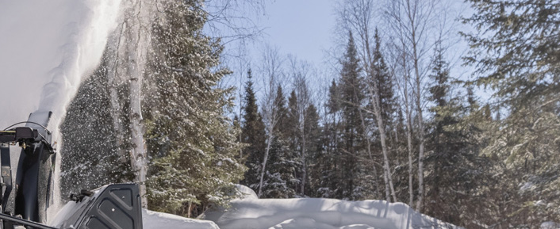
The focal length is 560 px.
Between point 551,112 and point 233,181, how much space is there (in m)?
8.56

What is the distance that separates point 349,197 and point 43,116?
29.5 m

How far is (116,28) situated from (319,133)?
24.1 m

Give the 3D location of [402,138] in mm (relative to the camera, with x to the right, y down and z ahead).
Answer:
(4899, 979, 24296)

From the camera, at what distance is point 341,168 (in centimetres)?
3243

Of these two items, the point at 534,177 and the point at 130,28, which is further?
the point at 534,177

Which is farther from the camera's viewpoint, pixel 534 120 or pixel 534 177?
pixel 534 177

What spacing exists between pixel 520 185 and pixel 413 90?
17.0ft

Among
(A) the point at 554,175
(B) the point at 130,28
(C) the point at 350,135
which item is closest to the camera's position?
(B) the point at 130,28

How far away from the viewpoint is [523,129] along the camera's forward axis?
14780 mm

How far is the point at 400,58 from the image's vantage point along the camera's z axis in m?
17.7

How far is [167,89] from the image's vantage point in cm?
1163

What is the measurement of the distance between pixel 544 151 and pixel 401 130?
9690mm

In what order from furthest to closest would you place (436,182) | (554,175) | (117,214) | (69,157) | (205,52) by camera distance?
(436,182)
(554,175)
(205,52)
(69,157)
(117,214)

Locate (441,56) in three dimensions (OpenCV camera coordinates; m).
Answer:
(4.97, -1.84, 18.76)

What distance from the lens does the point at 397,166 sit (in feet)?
67.5

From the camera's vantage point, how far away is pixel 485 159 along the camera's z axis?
2119 centimetres

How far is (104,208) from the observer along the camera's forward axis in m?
2.59

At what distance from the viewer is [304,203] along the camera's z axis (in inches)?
607

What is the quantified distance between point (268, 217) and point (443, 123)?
9.63 meters

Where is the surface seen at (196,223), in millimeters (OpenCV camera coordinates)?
(-1114, 1417, 7262)

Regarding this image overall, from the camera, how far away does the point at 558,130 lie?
1452 cm

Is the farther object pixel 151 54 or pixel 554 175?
pixel 554 175
